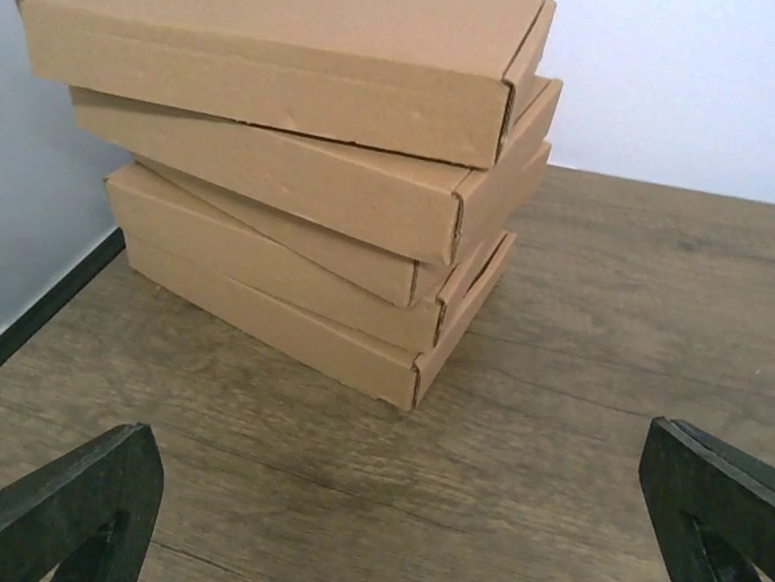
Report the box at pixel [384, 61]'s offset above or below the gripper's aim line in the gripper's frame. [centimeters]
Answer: 6 cm up
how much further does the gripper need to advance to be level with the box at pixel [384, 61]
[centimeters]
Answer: 11 cm
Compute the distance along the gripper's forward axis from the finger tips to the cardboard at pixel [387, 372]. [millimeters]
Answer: 135 mm
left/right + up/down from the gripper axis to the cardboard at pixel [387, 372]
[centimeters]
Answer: 1 cm to the left, 8 cm down
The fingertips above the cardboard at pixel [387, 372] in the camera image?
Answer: no
